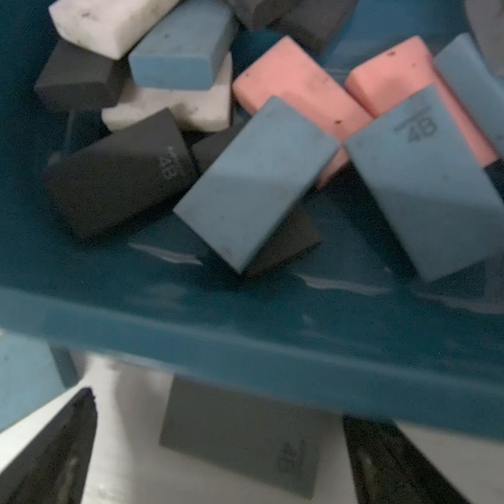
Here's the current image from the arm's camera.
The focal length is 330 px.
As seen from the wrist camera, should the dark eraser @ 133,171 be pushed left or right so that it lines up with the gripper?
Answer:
right
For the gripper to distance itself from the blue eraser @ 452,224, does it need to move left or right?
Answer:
left
